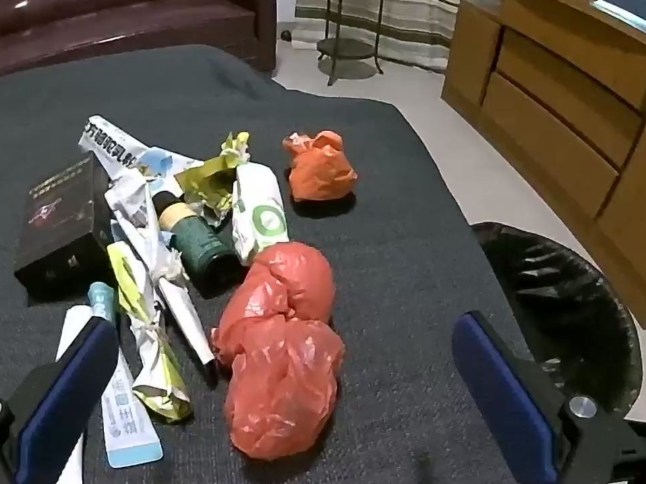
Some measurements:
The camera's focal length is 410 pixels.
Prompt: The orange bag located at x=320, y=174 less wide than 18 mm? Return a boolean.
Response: false

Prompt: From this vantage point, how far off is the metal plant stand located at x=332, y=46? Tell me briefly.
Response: The camera is 1764 mm from the metal plant stand located at x=332, y=46.

